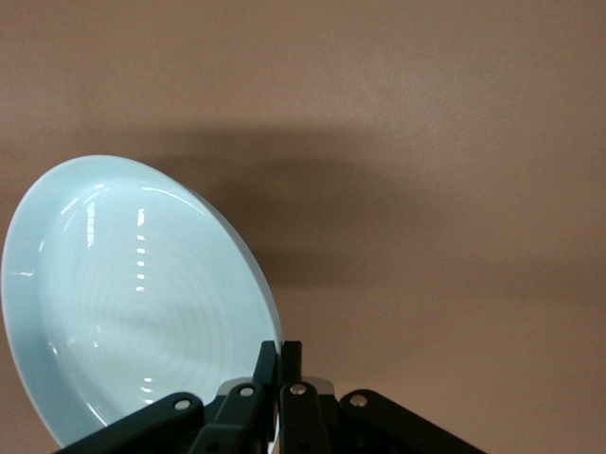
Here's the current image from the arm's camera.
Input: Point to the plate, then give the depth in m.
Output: (122, 303), 0.18 m
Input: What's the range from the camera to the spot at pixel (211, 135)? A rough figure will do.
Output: 0.27 m
